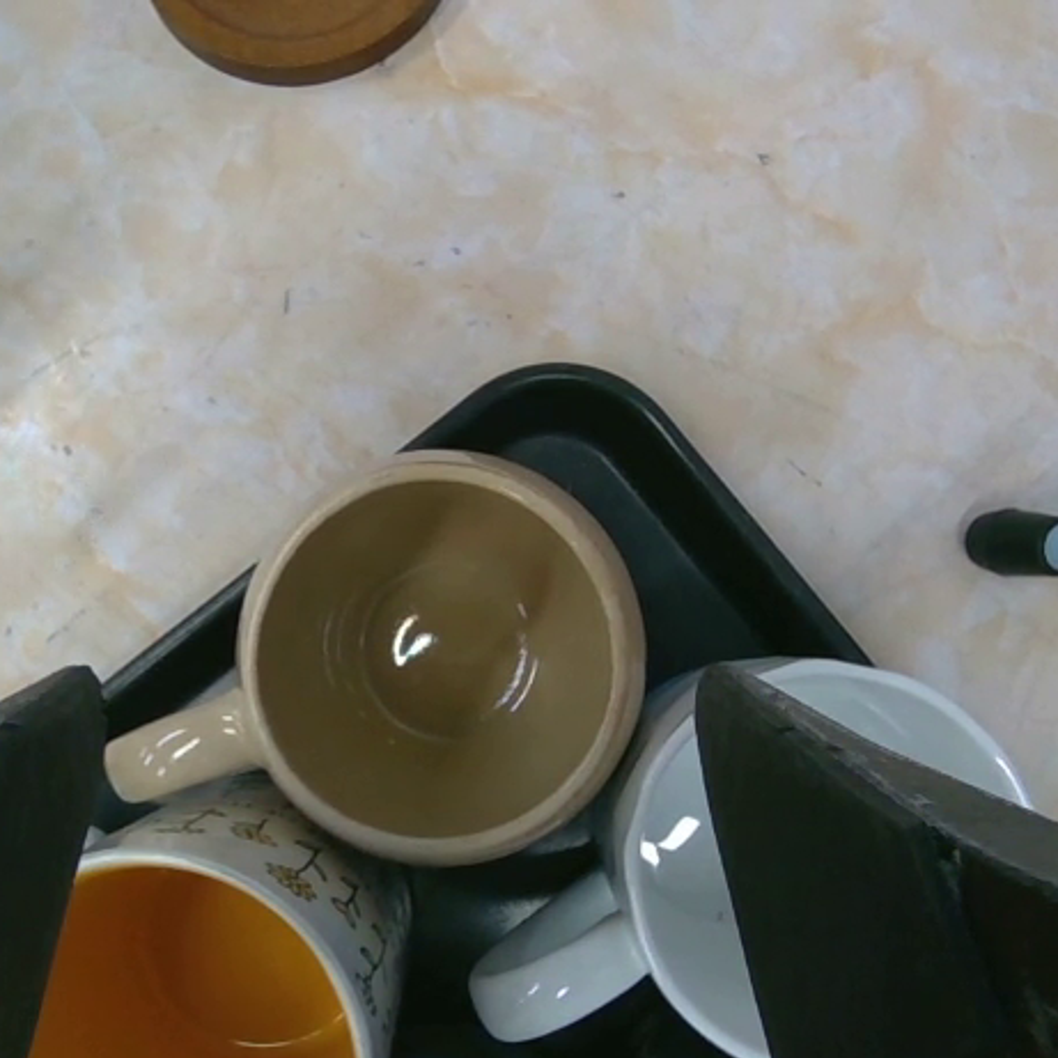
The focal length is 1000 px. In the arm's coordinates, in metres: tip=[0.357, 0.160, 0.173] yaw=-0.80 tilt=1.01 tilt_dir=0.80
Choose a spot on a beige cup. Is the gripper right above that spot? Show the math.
Beige cup: pixel (428, 705)
Going straight down, the gripper lands at: (428, 694)
Offset right in the image: about 0.000 m
Offset up in the image: about -0.003 m
Image right, in the arm's axes = (cos(yaw), sin(yaw)) = (cos(-0.80), sin(-0.80)) = (0.697, -0.717)
Image up, in the arm's axes = (-sin(yaw), cos(yaw)) = (0.717, 0.697)
Move = offset right * image right + offset up * image up = 0.000 * (0.697, -0.717) + (-0.003) * (0.717, 0.697) = (-0.002, -0.002) m
New position = tip + move = (0.357, 0.160) + (-0.002, -0.002) = (0.355, 0.158) m
Distance to move = sqrt((-0.002)^2 + (-0.002)^2) = 0.003 m
Lined up (within 0.02 m)? 0.003 < 0.02, so yes
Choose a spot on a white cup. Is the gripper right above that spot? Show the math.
White cup: pixel (636, 923)
Going straight down, the gripper lands at: (428, 694)
Offset right in the image: about 0.047 m
Offset up in the image: about -0.048 m
Image right, in the arm's axes = (cos(yaw), sin(yaw)) = (cos(-0.80), sin(-0.80)) = (0.697, -0.717)
Image up, in the arm's axes = (-sin(yaw), cos(yaw)) = (0.717, 0.697)
Move = offset right * image right + offset up * image up = 0.047 * (0.697, -0.717) + (-0.048) * (0.717, 0.697) = (-0.002, -0.067) m
New position = tip + move = (0.357, 0.160) + (-0.002, -0.067) = (0.355, 0.093) m
Distance to move = sqrt((-0.002)^2 + (-0.067)^2) = 0.067 m
Lined up (within 0.02 m)? 0.067 >= 0.02, so no
